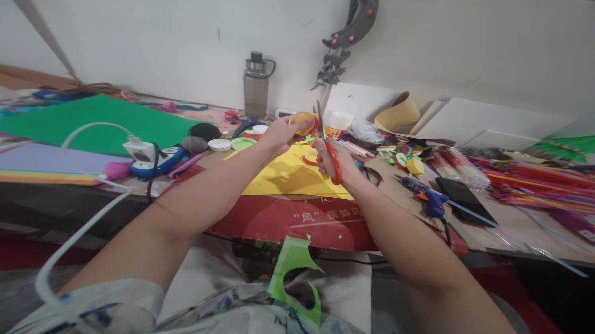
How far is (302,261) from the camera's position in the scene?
254mm

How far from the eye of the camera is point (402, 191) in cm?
38.1

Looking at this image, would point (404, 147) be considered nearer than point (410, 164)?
No

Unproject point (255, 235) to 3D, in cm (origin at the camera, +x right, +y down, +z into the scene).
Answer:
(-6.7, 14.4, 24.6)

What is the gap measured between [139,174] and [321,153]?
1.157 feet

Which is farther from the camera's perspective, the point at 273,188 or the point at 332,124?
the point at 332,124

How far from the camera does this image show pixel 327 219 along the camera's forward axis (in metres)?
0.283

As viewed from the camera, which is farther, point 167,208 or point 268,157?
point 268,157

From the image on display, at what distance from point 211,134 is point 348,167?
0.377 meters

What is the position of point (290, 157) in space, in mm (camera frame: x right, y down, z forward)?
(-20, -33, 423)

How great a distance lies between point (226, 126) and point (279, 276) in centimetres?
54.6

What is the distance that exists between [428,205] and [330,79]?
51.8cm

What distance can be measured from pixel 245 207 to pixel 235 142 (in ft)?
0.825

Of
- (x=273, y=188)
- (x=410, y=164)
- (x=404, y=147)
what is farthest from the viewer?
(x=404, y=147)

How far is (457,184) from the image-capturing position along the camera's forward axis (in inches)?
19.45

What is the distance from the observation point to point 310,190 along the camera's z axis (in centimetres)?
33.3

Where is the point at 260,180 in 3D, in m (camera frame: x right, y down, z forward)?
(-0.079, 0.037, 0.335)

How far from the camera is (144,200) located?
26.8 cm

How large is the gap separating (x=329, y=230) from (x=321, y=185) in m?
0.122

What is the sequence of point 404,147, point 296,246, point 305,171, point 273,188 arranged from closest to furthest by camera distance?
1. point 296,246
2. point 273,188
3. point 305,171
4. point 404,147

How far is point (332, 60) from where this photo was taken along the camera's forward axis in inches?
17.22

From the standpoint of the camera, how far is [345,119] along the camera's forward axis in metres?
0.508

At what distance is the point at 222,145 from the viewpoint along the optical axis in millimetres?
411
